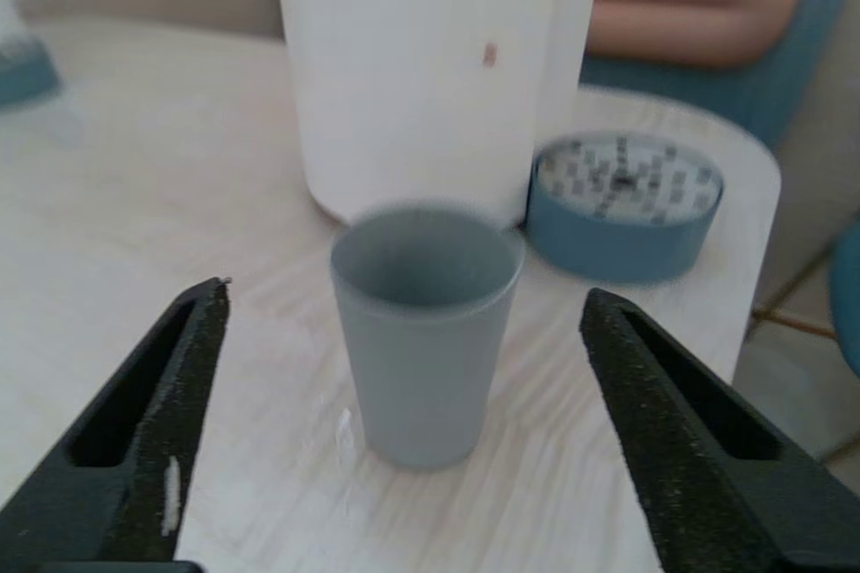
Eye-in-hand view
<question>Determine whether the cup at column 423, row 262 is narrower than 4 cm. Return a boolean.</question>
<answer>false</answer>
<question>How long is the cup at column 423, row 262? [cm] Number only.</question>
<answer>13</answer>
